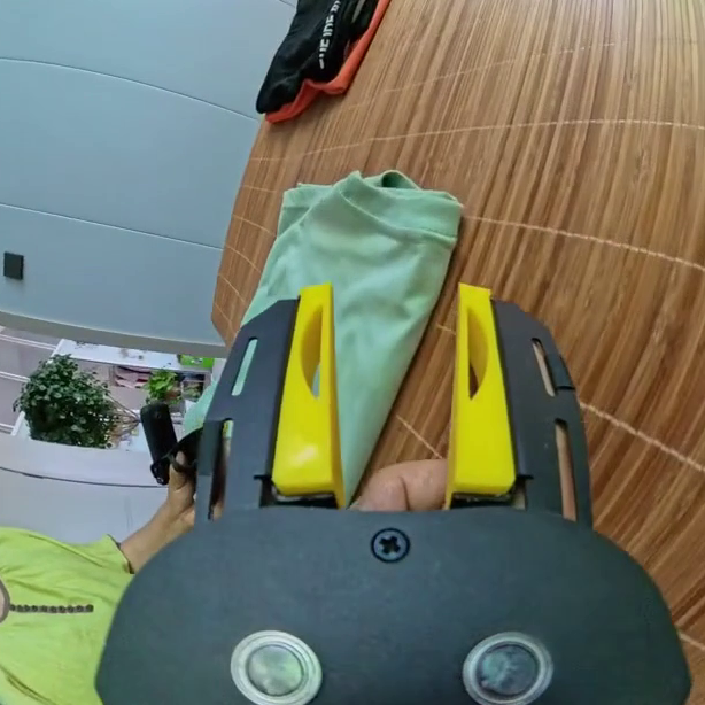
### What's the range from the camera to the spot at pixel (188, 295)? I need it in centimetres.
Roughly 137.0 cm from the viewpoint.

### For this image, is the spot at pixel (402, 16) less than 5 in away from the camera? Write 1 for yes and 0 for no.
0

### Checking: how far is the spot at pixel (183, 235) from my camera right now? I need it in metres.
Around 1.241 m.

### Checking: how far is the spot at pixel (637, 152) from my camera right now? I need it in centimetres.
The spot at pixel (637, 152) sits about 9.0 cm away.

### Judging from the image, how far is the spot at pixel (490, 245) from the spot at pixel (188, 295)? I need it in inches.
I get 58.0 in.

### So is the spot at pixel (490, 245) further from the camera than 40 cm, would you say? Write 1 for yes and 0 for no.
0

